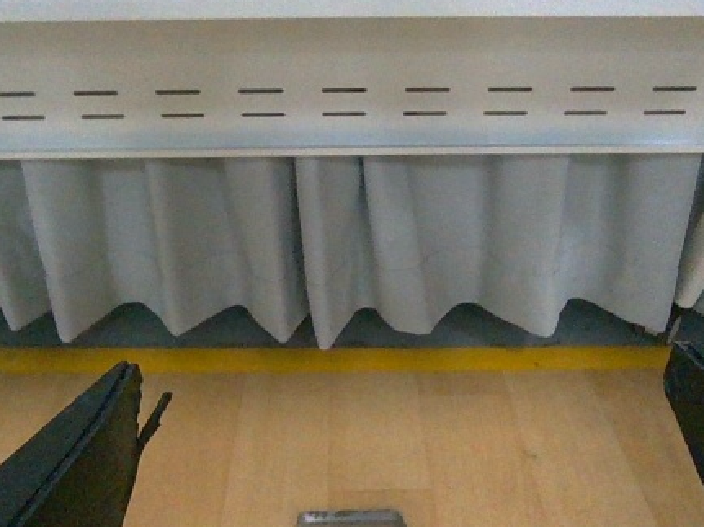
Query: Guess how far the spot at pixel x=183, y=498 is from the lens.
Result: About 753 millimeters from the camera.
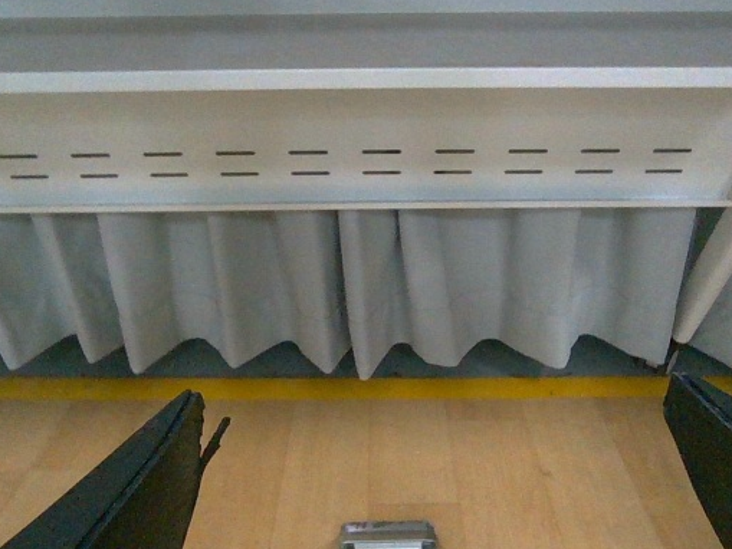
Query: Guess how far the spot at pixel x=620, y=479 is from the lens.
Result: About 777 millimeters from the camera.
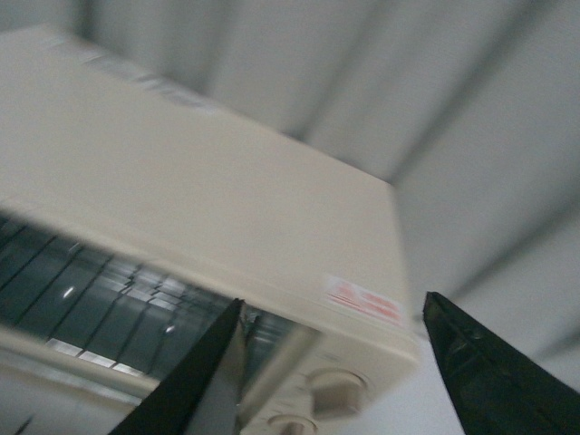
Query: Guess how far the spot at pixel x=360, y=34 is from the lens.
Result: About 279 millimeters from the camera.
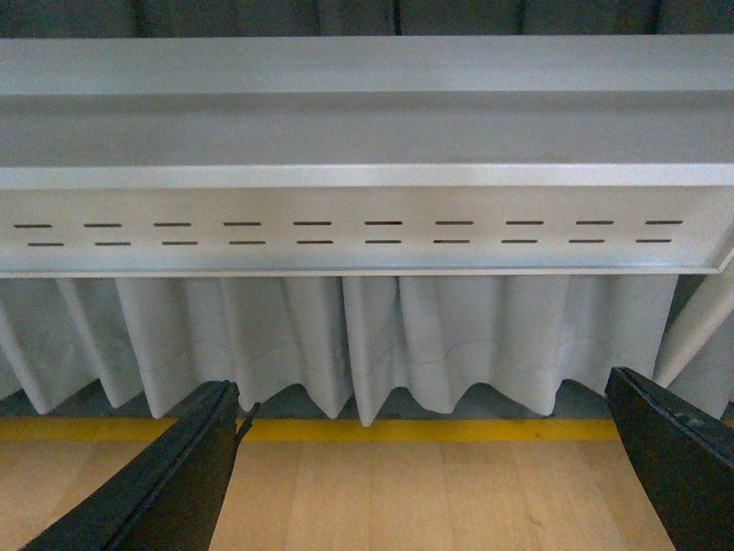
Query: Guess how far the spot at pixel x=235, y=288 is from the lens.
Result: About 785 millimeters from the camera.
